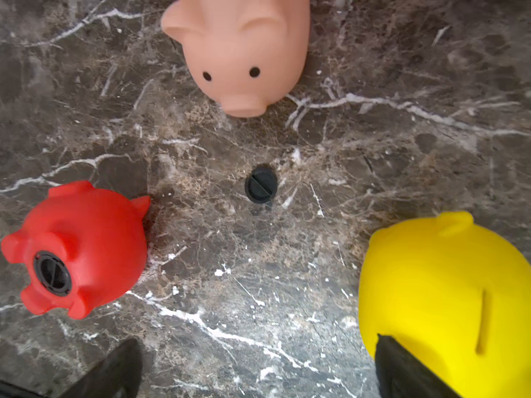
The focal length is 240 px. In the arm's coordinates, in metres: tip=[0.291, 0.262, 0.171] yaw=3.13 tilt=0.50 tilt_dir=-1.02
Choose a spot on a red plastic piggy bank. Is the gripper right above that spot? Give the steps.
Red plastic piggy bank: at (78, 244)
Spot straight below the gripper: (303, 259)
Error right in the picture ≈ -0.186 m
Error up in the picture ≈ 0.020 m
Picture right, in the arm's axes = (cos(yaw), sin(yaw)) = (cos(3.13), sin(3.13)) = (-1.000, 0.012)
Picture up, in the arm's axes = (-sin(yaw), cos(yaw)) = (-0.012, -1.000)
Move = error right × picture right + error up × picture up = -0.186 × (-1.000, 0.012) + 0.020 × (-0.012, -1.000) = (0.186, -0.022) m
Goal = tip + move = (0.291, 0.262) + (0.186, -0.022) = (0.477, 0.240) m
Length of the move = √(0.186² + (-0.022)²) = 0.187 m
Lined up (within 0.02 m)? 0.187 ≥ 0.02, so no
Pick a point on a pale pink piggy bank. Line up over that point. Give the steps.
Pale pink piggy bank: at (243, 39)
Spot straight below the gripper: (303, 259)
Error right in the picture ≈ -0.030 m
Error up in the picture ≈ 0.153 m
Picture right, in the arm's axes = (cos(yaw), sin(yaw)) = (cos(3.13), sin(3.13)) = (-1.000, 0.012)
Picture up, in the arm's axes = (-sin(yaw), cos(yaw)) = (-0.012, -1.000)
Move = error right × picture right + error up × picture up = -0.030 × (-1.000, 0.012) + 0.153 × (-0.012, -1.000) = (0.028, -0.153) m
Goal = tip + move = (0.291, 0.262) + (0.028, -0.153) = (0.319, 0.109) m
Length of the move = √(0.028² + (-0.153)²) = 0.156 m
Lined up before moving (within 0.02 m)? 0.156 ≥ 0.02, so no
